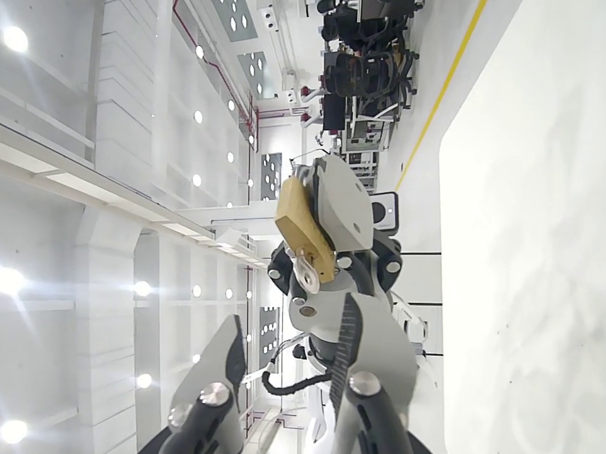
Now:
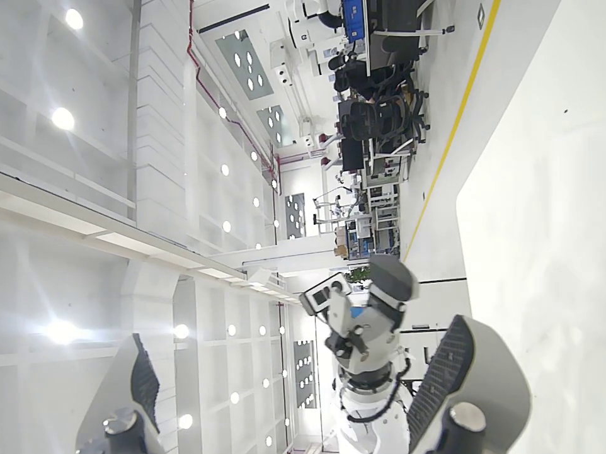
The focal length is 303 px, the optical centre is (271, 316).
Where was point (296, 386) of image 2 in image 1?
[259, 351]
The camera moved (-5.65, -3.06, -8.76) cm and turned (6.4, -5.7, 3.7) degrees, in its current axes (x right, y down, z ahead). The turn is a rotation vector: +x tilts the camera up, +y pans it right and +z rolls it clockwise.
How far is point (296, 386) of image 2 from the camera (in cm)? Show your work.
In image 1: (259, 351)
Lens distortion: small
Without the rotation = (259, 351) rotated by (-6.4, 5.7, -3.7) degrees = (293, 386)
Shift in x = 293 − 296 = -3 px, too small to triangulate
Depth ≈ 826.0 cm
